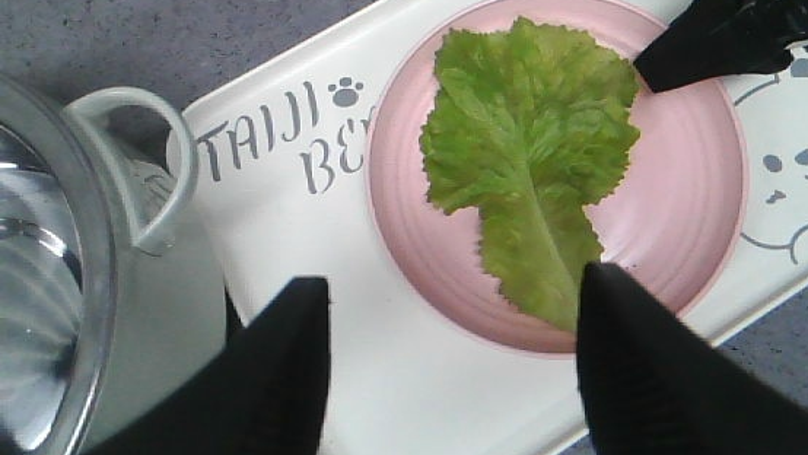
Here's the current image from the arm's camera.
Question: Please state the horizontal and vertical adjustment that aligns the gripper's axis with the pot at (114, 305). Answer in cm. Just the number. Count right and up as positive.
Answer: -11.8, -8.1

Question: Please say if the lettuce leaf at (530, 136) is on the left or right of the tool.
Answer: right

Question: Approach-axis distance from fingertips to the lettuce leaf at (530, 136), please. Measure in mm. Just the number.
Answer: 258

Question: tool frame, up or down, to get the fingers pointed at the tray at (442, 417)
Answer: down

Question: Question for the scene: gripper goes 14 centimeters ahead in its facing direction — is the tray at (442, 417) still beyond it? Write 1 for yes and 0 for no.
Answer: 1

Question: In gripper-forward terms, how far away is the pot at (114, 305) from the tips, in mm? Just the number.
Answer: 121

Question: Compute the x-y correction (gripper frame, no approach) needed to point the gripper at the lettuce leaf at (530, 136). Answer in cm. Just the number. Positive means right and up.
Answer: 4.8, -7.2

